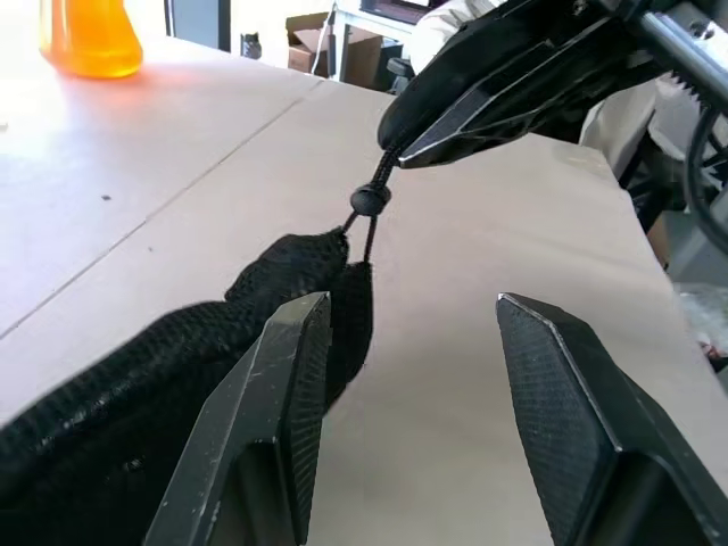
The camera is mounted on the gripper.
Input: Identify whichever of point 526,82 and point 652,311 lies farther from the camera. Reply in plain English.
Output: point 652,311
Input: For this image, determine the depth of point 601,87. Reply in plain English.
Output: It's 5.3 in away.
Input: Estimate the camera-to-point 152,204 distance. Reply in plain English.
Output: It's about 12.2 in away.
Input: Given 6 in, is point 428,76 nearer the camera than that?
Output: Yes
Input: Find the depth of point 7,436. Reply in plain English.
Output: 3.7 in.
